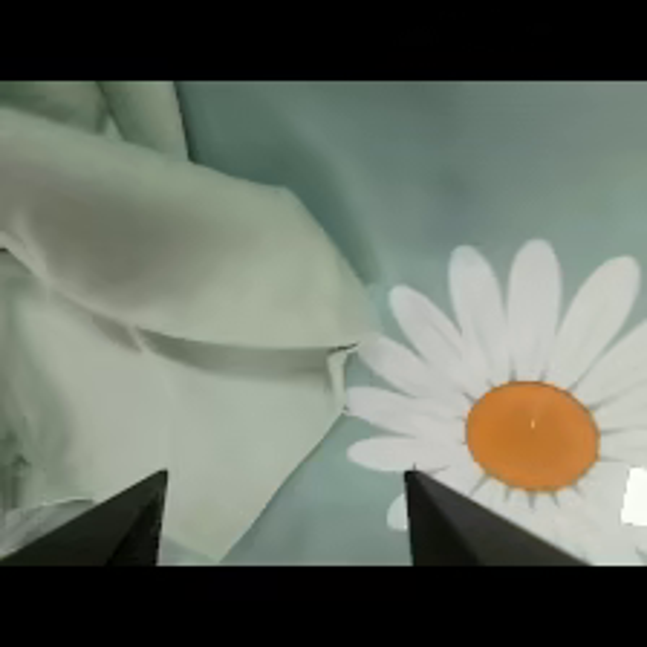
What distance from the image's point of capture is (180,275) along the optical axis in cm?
23.6

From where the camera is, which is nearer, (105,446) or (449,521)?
(449,521)

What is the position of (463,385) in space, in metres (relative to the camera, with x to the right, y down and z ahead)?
(0.059, 0.008, 0.213)

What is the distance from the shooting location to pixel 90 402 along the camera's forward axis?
28.5 cm

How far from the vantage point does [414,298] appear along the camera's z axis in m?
0.208

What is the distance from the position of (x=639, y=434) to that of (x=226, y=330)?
0.448 feet

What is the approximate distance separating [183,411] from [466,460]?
0.111m

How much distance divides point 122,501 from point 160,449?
4.47 inches

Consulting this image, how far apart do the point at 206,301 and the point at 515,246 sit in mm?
106

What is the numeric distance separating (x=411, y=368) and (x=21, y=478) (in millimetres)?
194

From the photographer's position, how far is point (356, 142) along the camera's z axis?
0.195 meters

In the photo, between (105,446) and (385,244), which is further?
(105,446)

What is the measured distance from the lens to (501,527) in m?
0.151

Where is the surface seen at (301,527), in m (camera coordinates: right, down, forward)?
(0.009, 0.067, 0.267)

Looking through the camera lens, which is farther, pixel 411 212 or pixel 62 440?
pixel 62 440

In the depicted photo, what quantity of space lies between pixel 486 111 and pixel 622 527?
13.5cm

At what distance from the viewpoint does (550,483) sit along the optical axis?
0.213 metres

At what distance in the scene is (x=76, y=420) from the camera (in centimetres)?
29.2

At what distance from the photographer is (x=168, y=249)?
0.233 metres

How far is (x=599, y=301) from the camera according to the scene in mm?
187

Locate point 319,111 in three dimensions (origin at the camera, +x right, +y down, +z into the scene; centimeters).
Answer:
(1.1, -7.4, 19.6)
